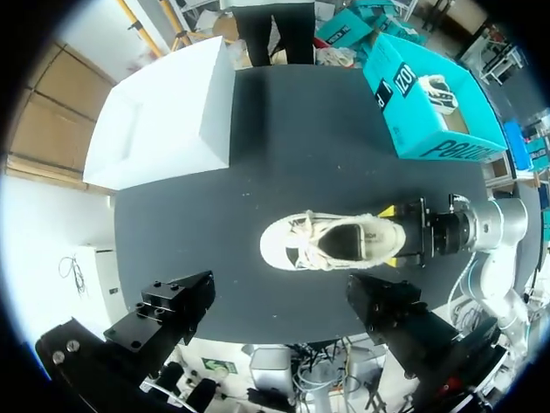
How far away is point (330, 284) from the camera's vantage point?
322mm

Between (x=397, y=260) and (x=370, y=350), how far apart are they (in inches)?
35.45

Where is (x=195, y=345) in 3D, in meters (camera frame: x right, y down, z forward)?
(-0.645, 1.081, 1.038)

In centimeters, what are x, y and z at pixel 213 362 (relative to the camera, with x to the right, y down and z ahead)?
(-51.2, 124.0, 101.0)

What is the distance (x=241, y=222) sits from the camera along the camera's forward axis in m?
0.352

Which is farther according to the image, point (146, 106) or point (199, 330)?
point (146, 106)

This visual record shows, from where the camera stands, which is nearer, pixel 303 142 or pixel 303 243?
pixel 303 243

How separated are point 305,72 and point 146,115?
481 millimetres

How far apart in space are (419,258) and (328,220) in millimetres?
203

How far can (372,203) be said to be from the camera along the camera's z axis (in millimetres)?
334

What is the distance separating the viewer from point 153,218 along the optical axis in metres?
0.372

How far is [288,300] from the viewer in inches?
12.82

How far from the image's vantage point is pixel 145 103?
422 mm

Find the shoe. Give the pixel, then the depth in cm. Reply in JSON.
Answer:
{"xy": [331, 243], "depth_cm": 26.0}

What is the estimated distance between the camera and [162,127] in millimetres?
398

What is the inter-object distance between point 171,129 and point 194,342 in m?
1.460

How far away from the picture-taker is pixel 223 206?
35.9 centimetres

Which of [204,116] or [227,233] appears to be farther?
[227,233]
